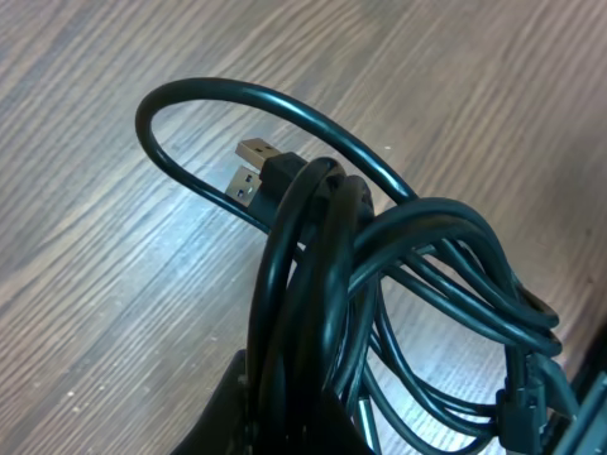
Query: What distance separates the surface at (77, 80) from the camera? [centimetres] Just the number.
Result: 29.3
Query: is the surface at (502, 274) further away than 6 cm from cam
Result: Yep.
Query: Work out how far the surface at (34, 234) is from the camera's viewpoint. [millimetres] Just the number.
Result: 272
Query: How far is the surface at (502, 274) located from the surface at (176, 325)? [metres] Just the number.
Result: 0.223
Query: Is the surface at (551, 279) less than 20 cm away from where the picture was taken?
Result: Nope.
